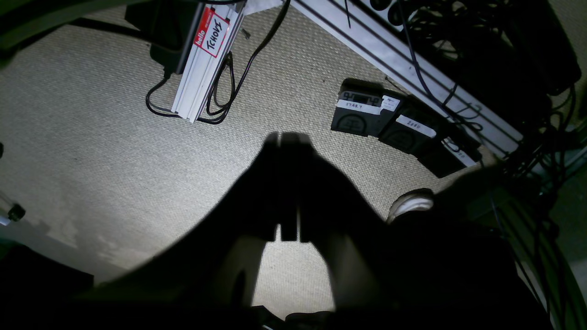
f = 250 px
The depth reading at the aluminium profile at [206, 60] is 19.8 inches.
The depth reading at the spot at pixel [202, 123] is 26.5 inches.
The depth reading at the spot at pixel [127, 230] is 41.9 inches.
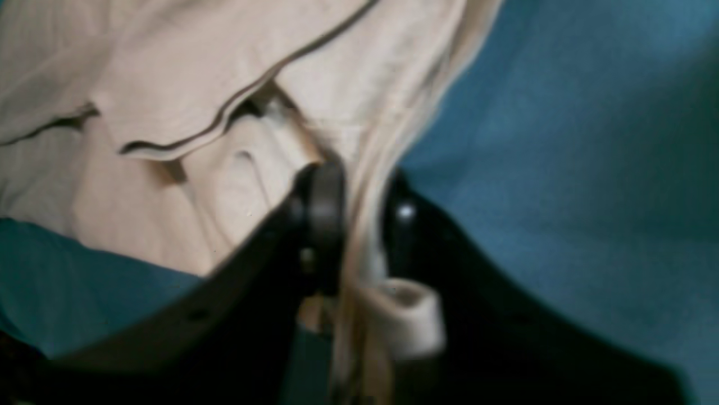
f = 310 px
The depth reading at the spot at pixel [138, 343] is 2.0 inches.
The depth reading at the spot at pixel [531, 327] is 2.1 inches.
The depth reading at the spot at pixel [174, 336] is 2.0 inches.
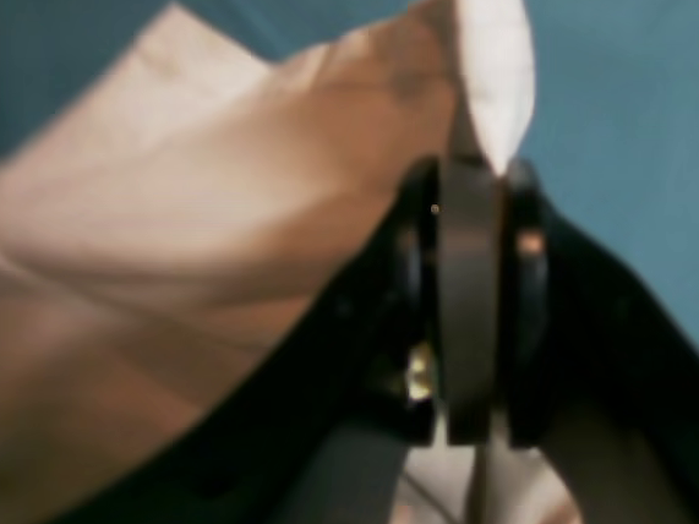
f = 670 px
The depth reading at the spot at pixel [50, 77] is 11.2 inches.
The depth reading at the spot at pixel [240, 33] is 10.1 inches.
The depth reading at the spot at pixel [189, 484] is 2.5 inches.
